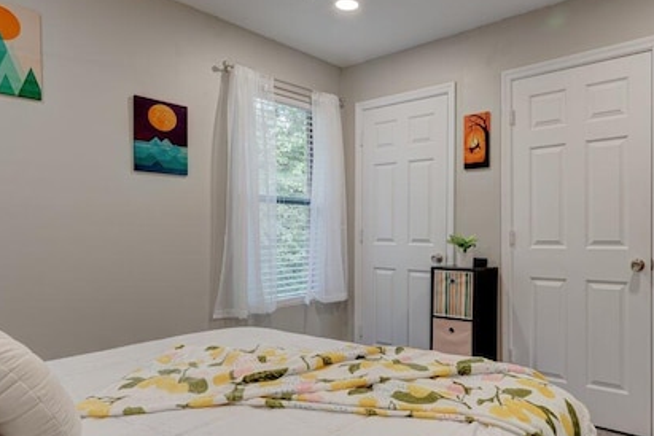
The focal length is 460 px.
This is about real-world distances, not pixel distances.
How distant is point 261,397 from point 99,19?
241cm

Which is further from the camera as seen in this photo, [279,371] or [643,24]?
[643,24]

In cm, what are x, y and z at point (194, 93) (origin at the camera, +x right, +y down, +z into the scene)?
(-83, -80, 319)

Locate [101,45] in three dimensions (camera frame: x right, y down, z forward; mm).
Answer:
(-1221, -946, 2816)

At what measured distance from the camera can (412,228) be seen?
354 cm

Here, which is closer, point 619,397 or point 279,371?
point 279,371

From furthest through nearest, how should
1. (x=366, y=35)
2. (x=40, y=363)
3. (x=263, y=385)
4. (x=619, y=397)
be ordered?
(x=366, y=35) → (x=619, y=397) → (x=263, y=385) → (x=40, y=363)

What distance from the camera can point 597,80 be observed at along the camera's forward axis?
8.56 ft

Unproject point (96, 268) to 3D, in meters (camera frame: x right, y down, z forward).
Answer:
(-1.24, 0.28, 2.74)

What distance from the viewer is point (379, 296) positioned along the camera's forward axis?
149 inches

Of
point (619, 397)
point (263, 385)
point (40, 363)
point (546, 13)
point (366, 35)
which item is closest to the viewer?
point (40, 363)

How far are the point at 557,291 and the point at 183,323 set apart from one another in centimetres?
238

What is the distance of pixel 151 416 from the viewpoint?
4.22 ft

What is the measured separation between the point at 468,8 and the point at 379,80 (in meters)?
1.05

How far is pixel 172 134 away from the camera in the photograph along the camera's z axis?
10.1 feet

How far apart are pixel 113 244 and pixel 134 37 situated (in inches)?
47.8

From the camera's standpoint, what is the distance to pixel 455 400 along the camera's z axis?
1246 mm

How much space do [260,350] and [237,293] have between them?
1377mm

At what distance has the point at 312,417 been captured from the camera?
48.0 inches

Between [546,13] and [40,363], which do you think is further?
[546,13]

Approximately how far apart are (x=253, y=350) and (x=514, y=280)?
185cm

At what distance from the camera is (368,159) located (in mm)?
3881

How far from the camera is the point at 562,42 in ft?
9.11
